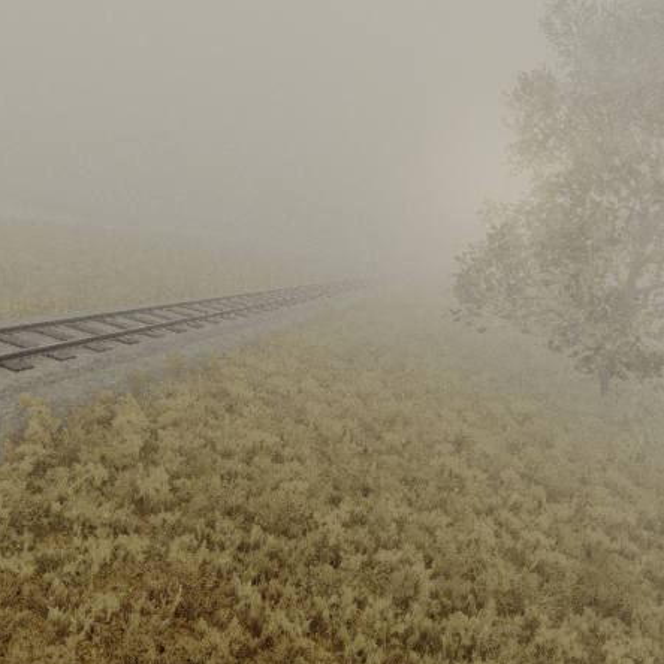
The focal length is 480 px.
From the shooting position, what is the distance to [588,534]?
328 inches

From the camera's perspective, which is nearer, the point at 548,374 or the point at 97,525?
the point at 97,525

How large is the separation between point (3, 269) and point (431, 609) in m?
19.8

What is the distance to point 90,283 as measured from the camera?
20711mm

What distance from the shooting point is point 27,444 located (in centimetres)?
758

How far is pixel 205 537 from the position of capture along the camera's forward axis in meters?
6.70

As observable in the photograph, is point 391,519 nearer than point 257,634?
No

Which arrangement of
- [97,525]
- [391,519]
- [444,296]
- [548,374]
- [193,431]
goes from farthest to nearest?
[444,296] > [548,374] > [193,431] > [391,519] > [97,525]

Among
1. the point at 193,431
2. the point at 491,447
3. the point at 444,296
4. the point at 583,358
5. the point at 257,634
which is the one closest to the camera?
the point at 257,634

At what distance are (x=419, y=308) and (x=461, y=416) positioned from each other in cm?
2120

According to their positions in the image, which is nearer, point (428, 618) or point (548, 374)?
point (428, 618)

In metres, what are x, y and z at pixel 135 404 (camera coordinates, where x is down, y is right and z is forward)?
(1.45, -3.89, 9.43)

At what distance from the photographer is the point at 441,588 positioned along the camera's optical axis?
645 centimetres

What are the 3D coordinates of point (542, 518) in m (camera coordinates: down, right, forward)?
(3.24, 3.64, 8.21)

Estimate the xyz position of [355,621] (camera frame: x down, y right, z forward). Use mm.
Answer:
(3363, 269, 5450)

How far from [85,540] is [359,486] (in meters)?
4.50

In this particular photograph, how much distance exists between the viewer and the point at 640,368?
15619mm

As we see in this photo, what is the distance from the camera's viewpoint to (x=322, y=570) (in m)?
5.79

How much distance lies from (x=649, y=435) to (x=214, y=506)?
12.8 meters

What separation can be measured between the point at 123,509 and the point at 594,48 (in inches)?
762

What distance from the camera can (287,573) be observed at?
6099 mm

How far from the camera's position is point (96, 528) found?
648 centimetres
